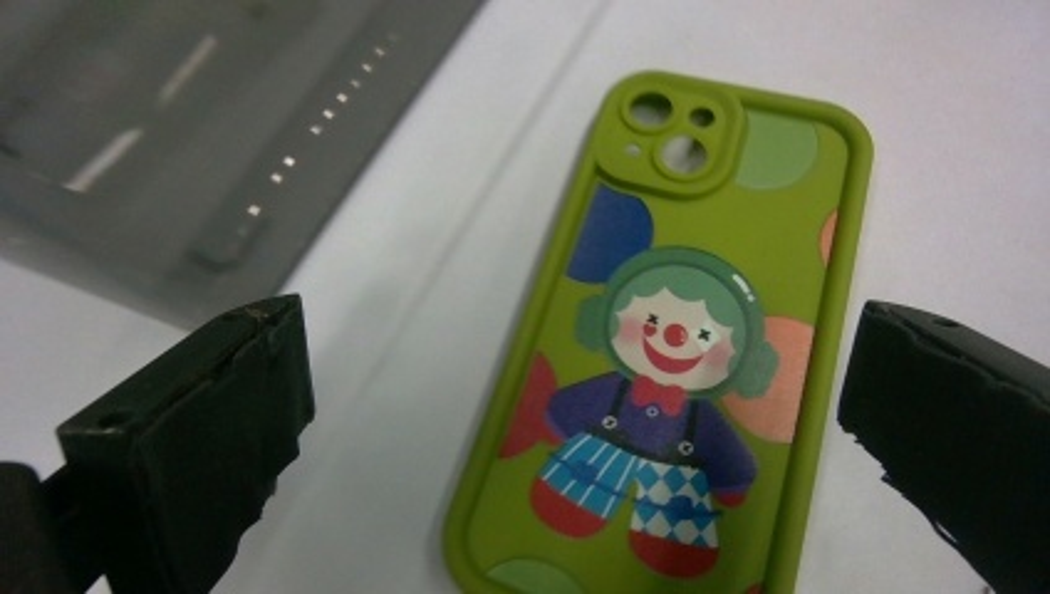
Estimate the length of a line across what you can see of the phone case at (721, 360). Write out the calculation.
Physical size ≈ 7.5 cm
Edge pixels: (520, 322), (831, 382)
Apparent size = √((831 - 520)² + (382 - 322)²) = 317 px
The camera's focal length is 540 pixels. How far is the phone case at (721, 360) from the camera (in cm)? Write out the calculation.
Distance from the camera = focal length · physical size / apparent size = 540 · 7.5 / 317 = 12.8 cm
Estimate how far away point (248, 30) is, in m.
0.204
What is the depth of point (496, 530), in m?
0.122
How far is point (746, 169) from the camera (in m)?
0.147
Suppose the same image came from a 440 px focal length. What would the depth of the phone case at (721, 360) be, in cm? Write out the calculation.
Distance from the camera = focal length · physical size / apparent size = 440 · 7.5 / 317 = 10.4 cm
